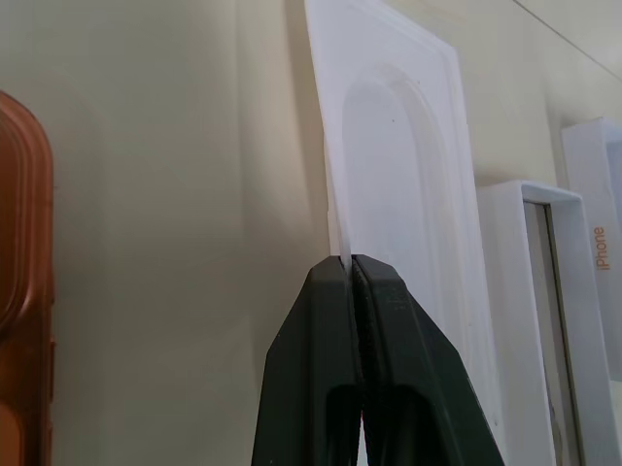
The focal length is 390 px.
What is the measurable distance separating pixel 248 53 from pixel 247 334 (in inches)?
3.08

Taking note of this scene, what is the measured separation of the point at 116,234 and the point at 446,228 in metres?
0.118

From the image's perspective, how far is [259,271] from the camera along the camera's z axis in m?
0.103

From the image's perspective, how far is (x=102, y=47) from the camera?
0.281ft

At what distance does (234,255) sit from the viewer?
0.099m

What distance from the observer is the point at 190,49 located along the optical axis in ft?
0.323

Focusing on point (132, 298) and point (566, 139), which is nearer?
point (132, 298)

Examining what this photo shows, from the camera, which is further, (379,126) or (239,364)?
(379,126)

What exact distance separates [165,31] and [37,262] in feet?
0.212

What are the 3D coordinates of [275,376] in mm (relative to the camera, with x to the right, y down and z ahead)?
(-6, 23, 62)

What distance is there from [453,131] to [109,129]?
0.427ft

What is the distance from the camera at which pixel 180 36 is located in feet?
0.319

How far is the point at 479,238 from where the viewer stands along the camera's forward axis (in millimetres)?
155

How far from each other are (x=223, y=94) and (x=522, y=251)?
0.426ft

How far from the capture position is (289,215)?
0.111 meters

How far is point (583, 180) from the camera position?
25.5 centimetres

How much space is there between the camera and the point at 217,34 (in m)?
0.104

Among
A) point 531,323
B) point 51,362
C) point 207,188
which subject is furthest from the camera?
point 531,323

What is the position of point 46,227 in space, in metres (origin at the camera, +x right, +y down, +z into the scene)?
(-0.047, -0.001, 0.067)

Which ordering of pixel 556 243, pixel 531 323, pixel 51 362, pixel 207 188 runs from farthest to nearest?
pixel 556 243 → pixel 531 323 → pixel 207 188 → pixel 51 362

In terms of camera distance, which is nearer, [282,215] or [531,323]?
[282,215]

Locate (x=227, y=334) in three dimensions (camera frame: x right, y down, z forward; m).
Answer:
(-0.020, 0.025, 0.095)

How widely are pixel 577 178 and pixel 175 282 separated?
27.7 centimetres
